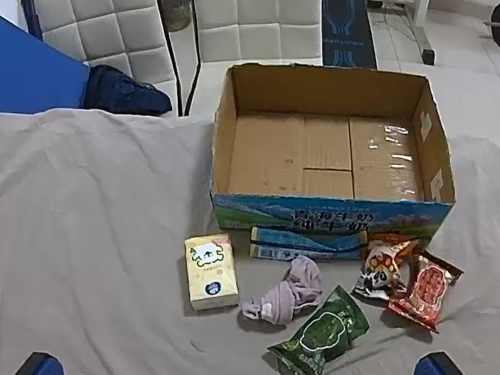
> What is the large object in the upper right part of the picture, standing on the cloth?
It is an open, empty cardboard box.
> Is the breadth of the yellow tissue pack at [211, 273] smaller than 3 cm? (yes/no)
No
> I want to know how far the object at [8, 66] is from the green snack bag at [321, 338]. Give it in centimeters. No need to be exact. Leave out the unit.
87
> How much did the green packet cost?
The photo doesn't show a price for it, so I can't tell.
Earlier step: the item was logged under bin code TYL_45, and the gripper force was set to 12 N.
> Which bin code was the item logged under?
TYL_45
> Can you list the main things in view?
Cardboard box, yellow pack, lilac cloth, blue packet, green packet, two reddish snack packets, pale chairs, grey cloth covering
